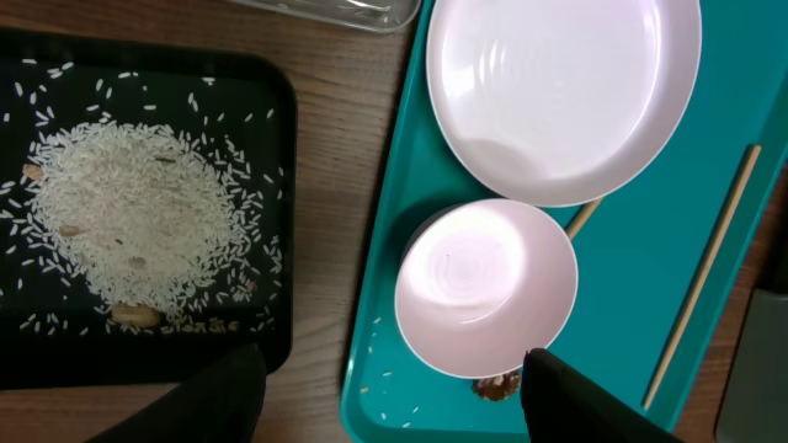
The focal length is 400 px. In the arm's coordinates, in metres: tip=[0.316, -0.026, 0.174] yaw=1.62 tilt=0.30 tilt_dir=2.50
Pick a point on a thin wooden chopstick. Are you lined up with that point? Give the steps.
Thin wooden chopstick: at (754, 151)
Spot straight below the gripper: (343, 212)
Offset right in the image ≈ 0.317 m
Offset up in the image ≈ 0.040 m
Image right, in the arm's axes = (cos(yaw), sin(yaw)) = (cos(1.62), sin(1.62)) = (-0.049, 0.999)
Image up, in the arm's axes = (-sin(yaw), cos(yaw)) = (-0.999, -0.049)
Move = offset right * image right + offset up * image up = 0.317 * (-0.049, 0.999) + 0.040 * (-0.999, -0.049) = (-0.055, 0.315) m
Target = tip + move = (0.316, -0.026) + (-0.055, 0.315) = (0.261, 0.289) m
Length of the move = sqrt((-0.055)^2 + 0.315^2) = 0.320 m
Lined up (within 0.02 m)? 0.320 >= 0.02, so no
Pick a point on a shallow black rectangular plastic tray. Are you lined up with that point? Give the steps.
Shallow black rectangular plastic tray: at (62, 358)
Spot straight below the gripper: (343, 212)
Offset right in the image ≈ -0.177 m
Offset up in the image ≈ -0.084 m
Image right, in the arm's axes = (cos(yaw), sin(yaw)) = (cos(1.62), sin(1.62)) = (-0.049, 0.999)
Image up, in the arm's axes = (-sin(yaw), cos(yaw)) = (-0.999, -0.049)
Move = offset right * image right + offset up * image up = -0.177 * (-0.049, 0.999) + (-0.084) * (-0.999, -0.049) = (0.093, -0.173) m
Target = tip + move = (0.316, -0.026) + (0.093, -0.173) = (0.409, -0.199) m
Length of the move = sqrt(0.093^2 + (-0.173)^2) = 0.196 m
Lined up (within 0.02 m)? 0.196 >= 0.02, so no
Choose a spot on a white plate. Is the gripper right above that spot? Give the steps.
White plate: at (562, 74)
Spot straight below the gripper: (343, 212)
Offset right in the image ≈ 0.147 m
Offset up in the image ≈ 0.092 m
Image right, in the arm's axes = (cos(yaw), sin(yaw)) = (cos(1.62), sin(1.62)) = (-0.049, 0.999)
Image up, in the arm's axes = (-sin(yaw), cos(yaw)) = (-0.999, -0.049)
Move = offset right * image right + offset up * image up = 0.147 * (-0.049, 0.999) + 0.092 * (-0.999, -0.049) = (-0.099, 0.142) m
Target = tip + move = (0.316, -0.026) + (-0.099, 0.142) = (0.217, 0.116) m
Length of the move = sqrt((-0.099)^2 + 0.142^2) = 0.173 m
Lined up (within 0.02 m)? 0.173 >= 0.02, so no
